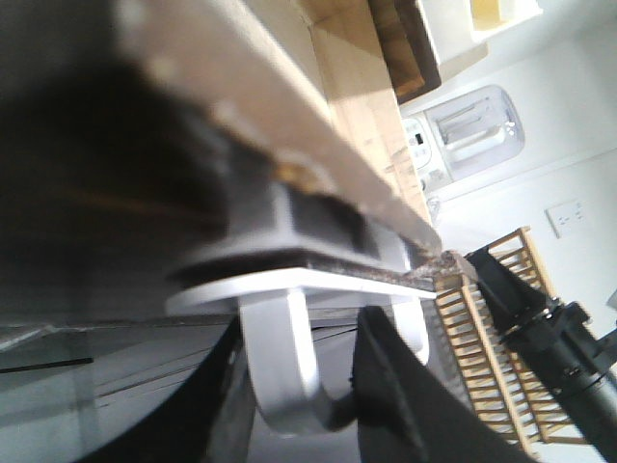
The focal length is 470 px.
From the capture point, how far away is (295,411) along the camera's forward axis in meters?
0.082

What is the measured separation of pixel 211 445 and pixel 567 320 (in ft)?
1.409

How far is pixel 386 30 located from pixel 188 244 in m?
0.344

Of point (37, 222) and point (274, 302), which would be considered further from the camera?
point (274, 302)

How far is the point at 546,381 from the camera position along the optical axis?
0.422 m

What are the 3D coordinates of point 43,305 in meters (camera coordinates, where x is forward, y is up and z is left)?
(0.113, -0.022, 0.063)

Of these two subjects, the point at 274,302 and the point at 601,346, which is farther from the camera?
the point at 601,346

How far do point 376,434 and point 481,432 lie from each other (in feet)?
0.086

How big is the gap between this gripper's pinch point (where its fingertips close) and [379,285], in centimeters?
2.7

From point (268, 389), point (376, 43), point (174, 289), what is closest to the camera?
point (268, 389)

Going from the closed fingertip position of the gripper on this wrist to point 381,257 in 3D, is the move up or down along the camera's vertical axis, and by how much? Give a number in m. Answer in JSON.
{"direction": "up", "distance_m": 0.023}

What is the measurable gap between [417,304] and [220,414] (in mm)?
144

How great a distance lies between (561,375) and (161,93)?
465 mm

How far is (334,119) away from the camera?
368mm

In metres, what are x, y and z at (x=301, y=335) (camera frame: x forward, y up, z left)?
(0.086, -0.022, 0.001)

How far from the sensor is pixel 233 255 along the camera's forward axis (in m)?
0.083

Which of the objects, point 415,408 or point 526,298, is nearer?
point 415,408

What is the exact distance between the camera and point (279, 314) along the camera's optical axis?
3.39 inches

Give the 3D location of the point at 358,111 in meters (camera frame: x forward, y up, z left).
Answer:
(0.367, 0.078, -0.038)

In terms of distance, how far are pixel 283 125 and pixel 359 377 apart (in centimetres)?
7.2

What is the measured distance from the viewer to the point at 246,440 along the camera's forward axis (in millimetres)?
91

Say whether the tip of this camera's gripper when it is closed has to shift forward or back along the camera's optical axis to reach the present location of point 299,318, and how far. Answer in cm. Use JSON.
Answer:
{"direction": "back", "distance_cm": 2.9}

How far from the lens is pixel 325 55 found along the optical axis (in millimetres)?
390

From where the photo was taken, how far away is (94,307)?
0.126 meters

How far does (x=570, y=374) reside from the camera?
412mm

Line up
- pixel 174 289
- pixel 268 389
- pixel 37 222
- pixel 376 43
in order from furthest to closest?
pixel 376 43 > pixel 174 289 > pixel 268 389 > pixel 37 222

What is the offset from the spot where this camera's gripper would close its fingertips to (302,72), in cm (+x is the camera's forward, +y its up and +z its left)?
(22.4, 13.3, 0.5)
